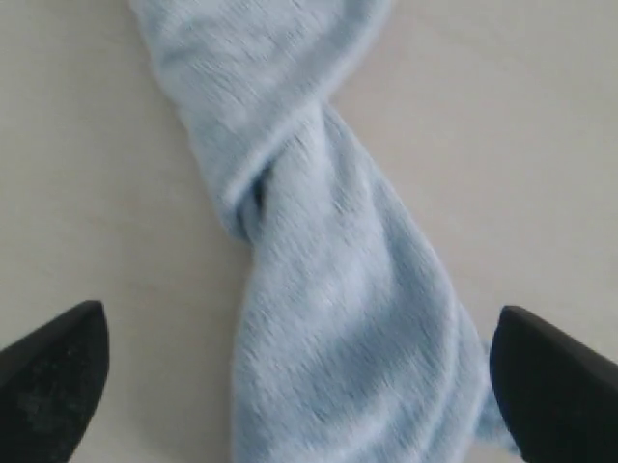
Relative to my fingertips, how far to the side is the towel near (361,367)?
Around 1.2 in right.
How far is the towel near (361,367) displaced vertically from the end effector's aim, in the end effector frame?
Target offset 3.7 in down.
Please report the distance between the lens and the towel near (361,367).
10.0 in.
